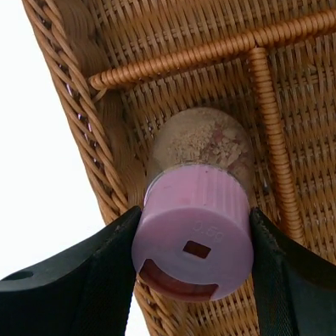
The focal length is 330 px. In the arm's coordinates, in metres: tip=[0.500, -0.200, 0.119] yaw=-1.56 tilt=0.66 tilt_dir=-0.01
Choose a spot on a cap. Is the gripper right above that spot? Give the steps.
Cap: pixel (192, 242)
Going straight down, the gripper lands at: (194, 211)
Error right in the picture: about 0.001 m
Error up in the picture: about 0.000 m
Picture right, in the arm's axes = (cos(yaw), sin(yaw)) = (cos(-1.56), sin(-1.56)) = (0.011, -1.000)
Picture up, in the arm's axes = (-sin(yaw), cos(yaw)) = (1.000, 0.011)
Move = error right * picture right + error up * picture up = 0.001 * (0.011, -1.000) + 0.000 * (1.000, 0.011) = (0.000, -0.001) m
Goal = tip + move = (0.500, -0.200) + (0.000, -0.001) = (0.500, -0.201) m
Length of the move = sqrt(0.000^2 + (-0.001)^2) = 0.001 m
Lined up (within 0.02 m)? 0.001 < 0.02, so yes
